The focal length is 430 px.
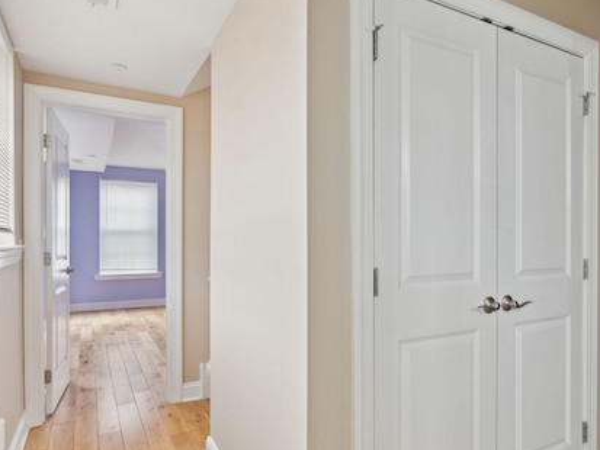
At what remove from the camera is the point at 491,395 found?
168cm

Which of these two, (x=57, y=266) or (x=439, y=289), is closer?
(x=439, y=289)

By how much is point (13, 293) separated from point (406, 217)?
2400mm

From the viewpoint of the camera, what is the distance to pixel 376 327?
1.46m

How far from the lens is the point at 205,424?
2873mm

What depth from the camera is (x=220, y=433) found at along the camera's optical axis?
222cm

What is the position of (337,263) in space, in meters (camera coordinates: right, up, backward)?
(0.13, -0.13, -1.42)

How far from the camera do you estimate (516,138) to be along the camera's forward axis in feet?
5.91

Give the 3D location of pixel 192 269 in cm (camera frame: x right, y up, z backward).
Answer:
(-82, -35, -343)

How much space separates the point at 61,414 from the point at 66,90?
2.24 meters

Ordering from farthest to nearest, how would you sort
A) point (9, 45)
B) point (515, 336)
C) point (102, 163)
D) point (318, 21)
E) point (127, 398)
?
point (102, 163)
point (127, 398)
point (9, 45)
point (515, 336)
point (318, 21)

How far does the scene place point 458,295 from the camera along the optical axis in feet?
5.33

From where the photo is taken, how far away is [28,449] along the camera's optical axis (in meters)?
2.60

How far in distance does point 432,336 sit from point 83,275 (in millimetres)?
7352

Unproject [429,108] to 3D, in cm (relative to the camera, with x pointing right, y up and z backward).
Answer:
(48, 43, -159)

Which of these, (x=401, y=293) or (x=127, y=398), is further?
(x=127, y=398)

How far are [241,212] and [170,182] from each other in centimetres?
165

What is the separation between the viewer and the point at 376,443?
1436 millimetres

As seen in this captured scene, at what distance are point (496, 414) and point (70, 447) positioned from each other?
2403mm

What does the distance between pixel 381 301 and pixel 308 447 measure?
527mm

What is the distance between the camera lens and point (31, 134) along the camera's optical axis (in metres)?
3.08

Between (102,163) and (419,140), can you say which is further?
(102,163)

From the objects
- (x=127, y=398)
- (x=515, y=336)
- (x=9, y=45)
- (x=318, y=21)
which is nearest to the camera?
(x=318, y=21)
